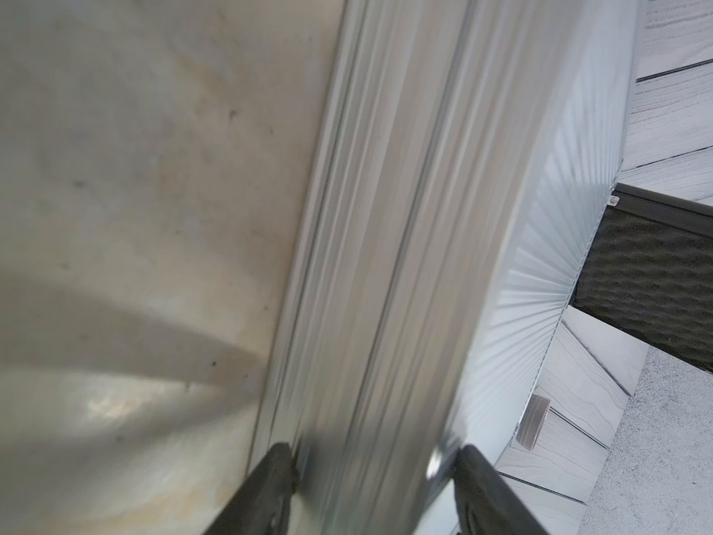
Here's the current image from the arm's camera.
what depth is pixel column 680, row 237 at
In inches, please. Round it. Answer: 10 inches
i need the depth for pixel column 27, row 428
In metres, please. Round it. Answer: 0.06 metres
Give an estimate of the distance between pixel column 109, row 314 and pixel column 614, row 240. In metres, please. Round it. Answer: 0.43 metres
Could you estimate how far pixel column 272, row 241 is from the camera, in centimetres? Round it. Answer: 9 centimetres
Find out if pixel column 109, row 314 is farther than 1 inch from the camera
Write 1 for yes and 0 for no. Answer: 1
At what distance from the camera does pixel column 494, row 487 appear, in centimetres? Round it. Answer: 7 centimetres
